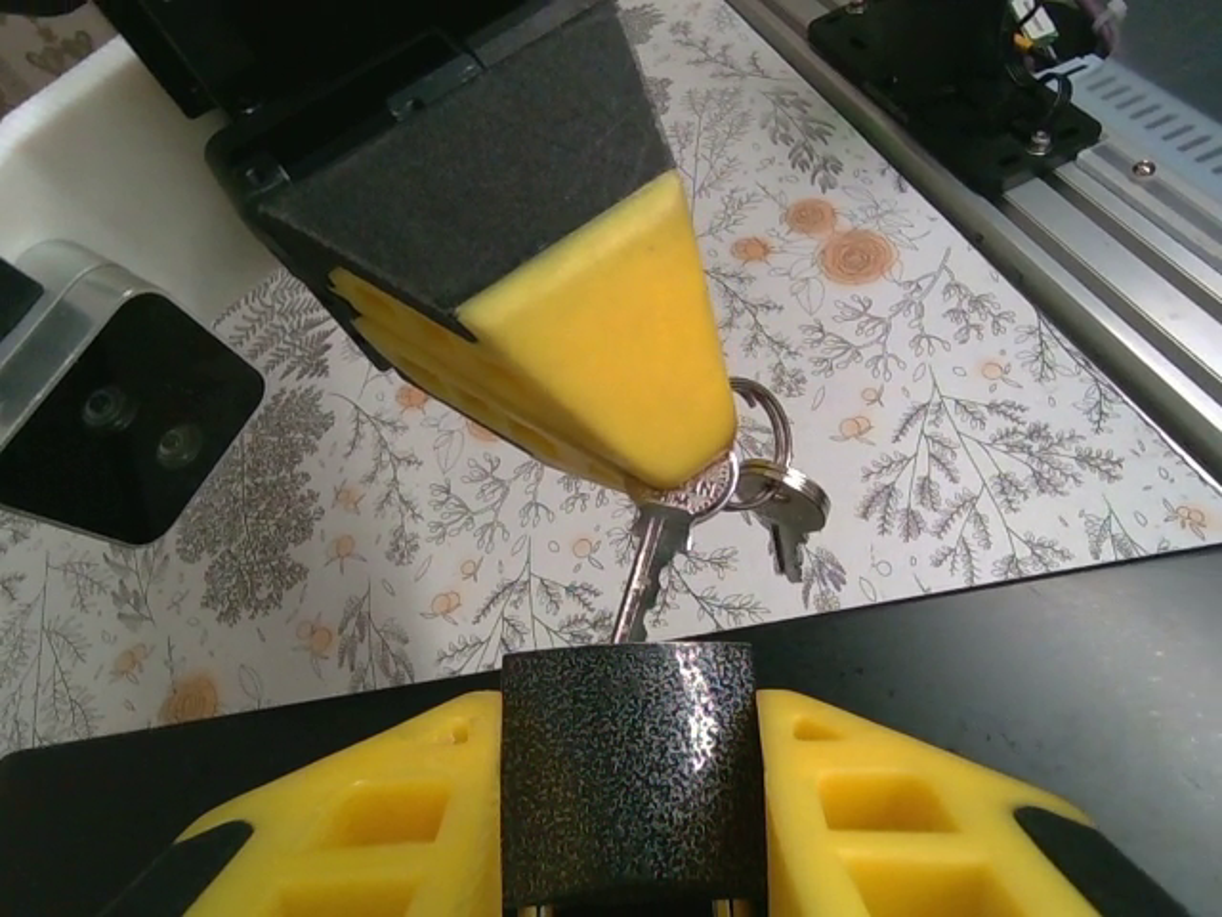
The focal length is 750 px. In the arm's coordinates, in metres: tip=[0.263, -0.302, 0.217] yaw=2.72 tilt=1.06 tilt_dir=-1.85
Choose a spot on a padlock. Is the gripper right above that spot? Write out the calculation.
Padlock: at (627, 736)
Spot straight below the gripper: (631, 732)
Error right in the image ~ 0.002 m
Error up in the image ~ -0.002 m
Image right, in the arm's axes = (cos(yaw), sin(yaw)) = (cos(2.72), sin(2.72)) = (-0.912, 0.409)
Image up, in the arm's axes = (-sin(yaw), cos(yaw)) = (-0.409, -0.912)
Move = error right * image right + error up * image up = 0.002 * (-0.912, 0.409) + (-0.002) * (-0.409, -0.912) = (-0.001, 0.003) m
Target = tip + move = (0.263, -0.302) + (-0.001, 0.003) = (0.262, -0.299) m
Length of the move = sqrt((-0.001)**2 + 0.003**2) = 0.003 m
Lined up (within 0.02 m)? 0.003 < 0.02, so yes
